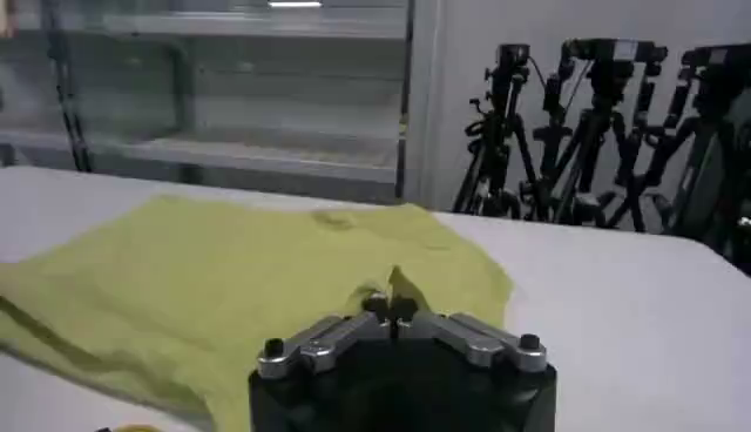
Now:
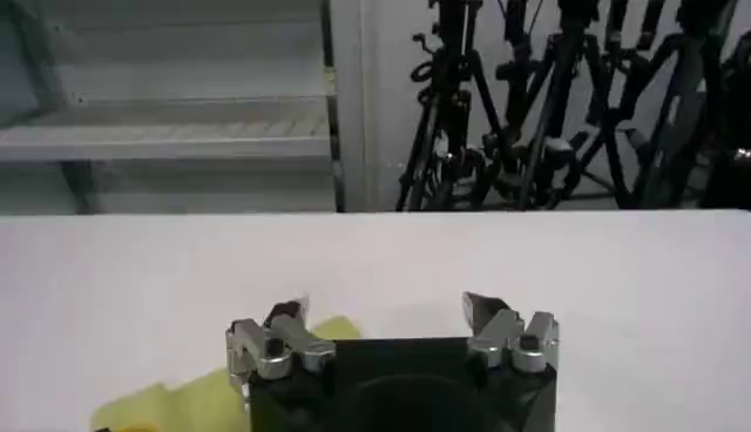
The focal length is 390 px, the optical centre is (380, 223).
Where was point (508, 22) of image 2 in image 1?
[547, 96]
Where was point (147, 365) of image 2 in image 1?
[297, 257]
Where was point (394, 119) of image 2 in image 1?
[448, 164]
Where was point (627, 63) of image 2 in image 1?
[655, 139]
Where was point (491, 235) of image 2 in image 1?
[500, 230]
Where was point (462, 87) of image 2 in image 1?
[505, 142]
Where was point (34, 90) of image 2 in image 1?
[176, 113]
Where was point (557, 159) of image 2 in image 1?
[585, 211]
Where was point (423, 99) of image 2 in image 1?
[472, 148]
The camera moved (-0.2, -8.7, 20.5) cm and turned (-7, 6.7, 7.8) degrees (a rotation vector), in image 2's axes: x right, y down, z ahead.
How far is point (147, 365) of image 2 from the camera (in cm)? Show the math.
Same point in image 1: (297, 257)
Lens distortion: small
Corrected for the turn = (297, 257) rotated by (7, -6.7, -7.8) degrees = (251, 224)
Disparity in y = 224 - 365 = -141 px
Pixels from centre = 224 - 223 = 1 px
Depth = (focal length * move down - pixels from centre * move ahead) / disparity = (390 * (-8.7) - 1 * 20.5) / (-141) = (-3393 - 20.5) / (-141) = -3413.5 / (-141) = 24.2 cm
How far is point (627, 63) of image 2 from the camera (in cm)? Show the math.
Same point in image 1: (655, 139)
Lens distortion: small
Corrected for the turn = (655, 139) rotated by (7, -6.7, -7.8) degrees = (584, 63)
Disparity in x = 584 - 627 = -43 px
Pixels from centre = 584 - 380 = 204 px
Depth = (focal length * move right - pixels from centre * move ahead) / disparity = (390 * (-0.2) - 204 * 20.5) / (-43) = (-78 - 4182) / (-43) = -4260 / (-43) = 99.1 cm
